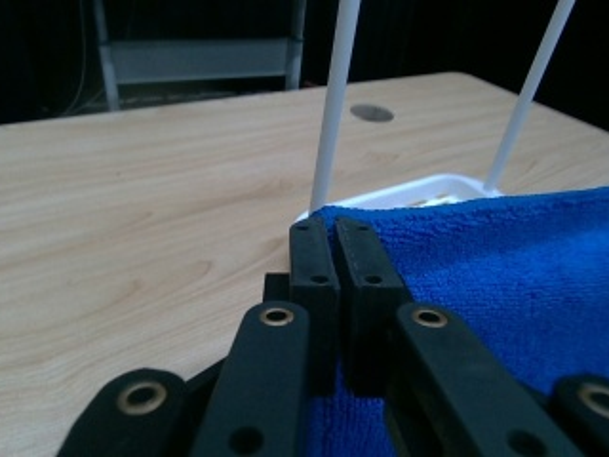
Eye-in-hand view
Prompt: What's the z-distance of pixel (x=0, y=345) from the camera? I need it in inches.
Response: 7.4 inches.

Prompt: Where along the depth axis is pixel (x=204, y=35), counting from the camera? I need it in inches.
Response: 70.6 inches.

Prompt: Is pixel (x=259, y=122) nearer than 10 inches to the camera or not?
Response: No.

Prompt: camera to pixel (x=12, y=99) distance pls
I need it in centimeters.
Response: 129.8 centimeters.

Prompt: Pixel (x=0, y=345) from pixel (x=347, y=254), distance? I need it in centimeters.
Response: 19.1 centimeters.

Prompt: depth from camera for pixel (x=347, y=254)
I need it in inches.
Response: 3.3 inches.

